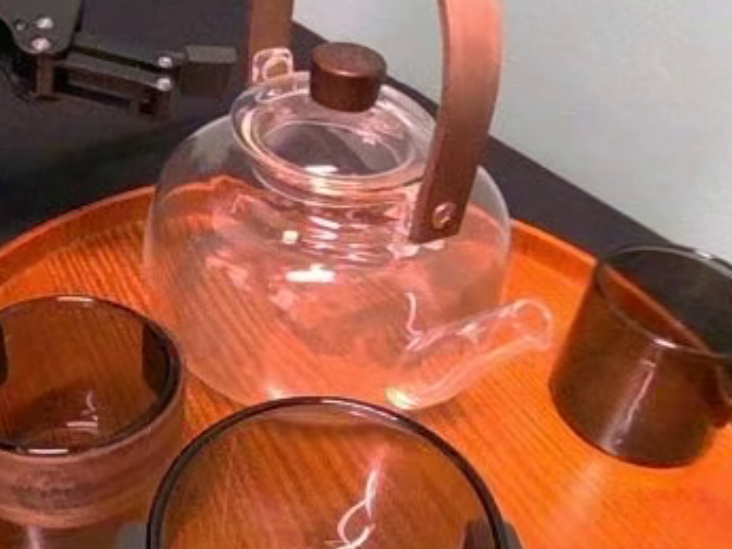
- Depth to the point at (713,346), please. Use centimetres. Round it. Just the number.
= 33
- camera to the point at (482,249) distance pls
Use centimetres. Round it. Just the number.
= 30
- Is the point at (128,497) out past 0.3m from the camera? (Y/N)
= N
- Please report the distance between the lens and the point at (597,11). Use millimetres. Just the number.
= 474
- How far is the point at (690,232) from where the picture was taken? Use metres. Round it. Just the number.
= 0.47
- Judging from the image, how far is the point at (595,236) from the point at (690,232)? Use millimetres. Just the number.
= 53
